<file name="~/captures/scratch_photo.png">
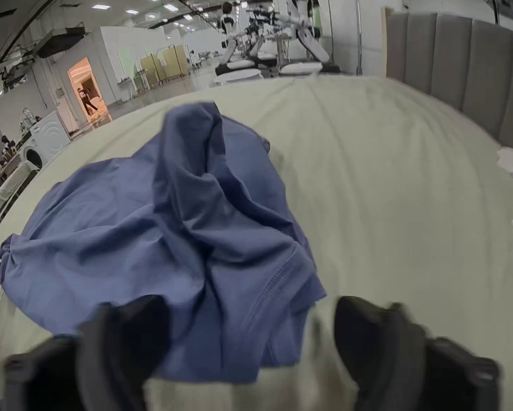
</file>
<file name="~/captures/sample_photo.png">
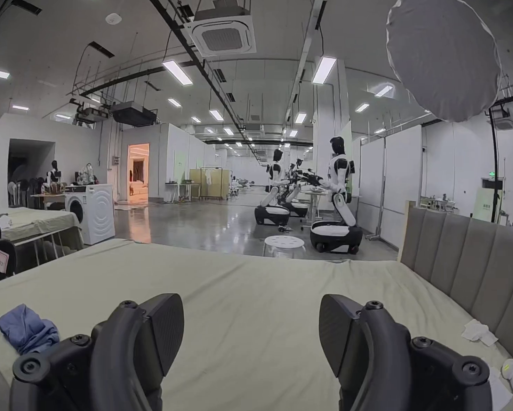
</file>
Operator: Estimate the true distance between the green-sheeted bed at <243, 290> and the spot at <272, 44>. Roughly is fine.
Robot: 6553 mm
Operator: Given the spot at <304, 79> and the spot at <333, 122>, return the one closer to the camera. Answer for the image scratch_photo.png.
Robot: The spot at <333, 122>
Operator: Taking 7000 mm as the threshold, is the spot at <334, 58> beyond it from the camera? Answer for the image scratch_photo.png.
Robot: No
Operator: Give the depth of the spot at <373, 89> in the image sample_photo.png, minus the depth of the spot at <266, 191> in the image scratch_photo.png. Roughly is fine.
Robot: 5776 mm
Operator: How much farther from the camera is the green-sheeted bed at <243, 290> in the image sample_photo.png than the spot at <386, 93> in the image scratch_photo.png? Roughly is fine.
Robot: 275 mm
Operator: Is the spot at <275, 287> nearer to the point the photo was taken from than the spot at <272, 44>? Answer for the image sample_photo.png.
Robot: Yes
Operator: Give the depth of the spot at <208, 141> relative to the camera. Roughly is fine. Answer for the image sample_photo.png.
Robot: 8290 mm
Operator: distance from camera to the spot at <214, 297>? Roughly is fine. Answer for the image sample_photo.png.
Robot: 671 mm
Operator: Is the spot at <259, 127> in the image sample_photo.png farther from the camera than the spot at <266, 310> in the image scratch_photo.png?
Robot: Yes
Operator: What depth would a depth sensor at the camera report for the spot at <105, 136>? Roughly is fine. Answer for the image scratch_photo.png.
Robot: 578 mm
